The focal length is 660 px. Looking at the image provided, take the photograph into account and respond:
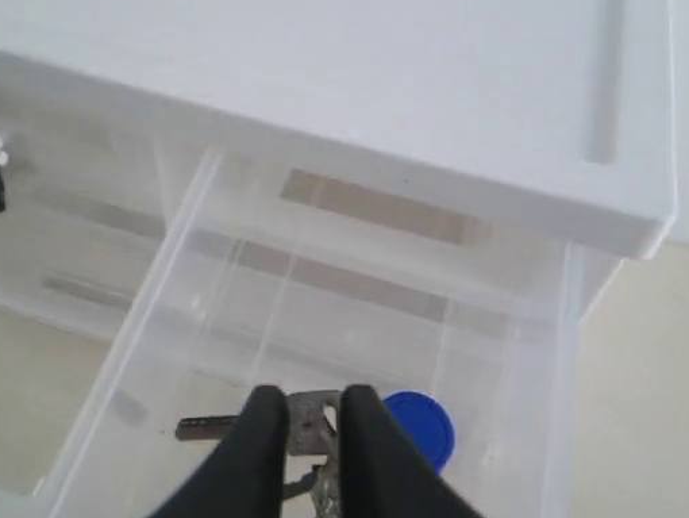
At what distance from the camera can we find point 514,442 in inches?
15.96

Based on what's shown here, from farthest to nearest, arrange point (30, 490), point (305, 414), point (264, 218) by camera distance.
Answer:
point (30, 490) → point (264, 218) → point (305, 414)

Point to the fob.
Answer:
[424, 428]

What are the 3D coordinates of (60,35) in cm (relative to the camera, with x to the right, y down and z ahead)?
(-10.4, -8.1, 24.2)

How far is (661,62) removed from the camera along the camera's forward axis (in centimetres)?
25.7

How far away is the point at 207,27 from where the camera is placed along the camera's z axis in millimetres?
254

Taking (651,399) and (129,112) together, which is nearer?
(129,112)

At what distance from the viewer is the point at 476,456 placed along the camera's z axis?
39.7cm

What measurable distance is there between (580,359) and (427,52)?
0.893ft

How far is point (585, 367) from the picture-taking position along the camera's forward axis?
445mm

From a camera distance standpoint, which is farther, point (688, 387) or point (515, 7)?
point (688, 387)

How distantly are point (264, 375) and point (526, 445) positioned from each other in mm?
163

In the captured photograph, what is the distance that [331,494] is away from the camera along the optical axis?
9.28 inches

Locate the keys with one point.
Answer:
[311,421]

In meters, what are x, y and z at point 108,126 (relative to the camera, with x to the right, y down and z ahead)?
(-0.091, -0.051, 0.255)

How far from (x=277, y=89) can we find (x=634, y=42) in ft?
0.47

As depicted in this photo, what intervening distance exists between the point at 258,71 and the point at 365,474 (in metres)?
0.18

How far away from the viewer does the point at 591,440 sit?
41.2 centimetres

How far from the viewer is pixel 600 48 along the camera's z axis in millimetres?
264
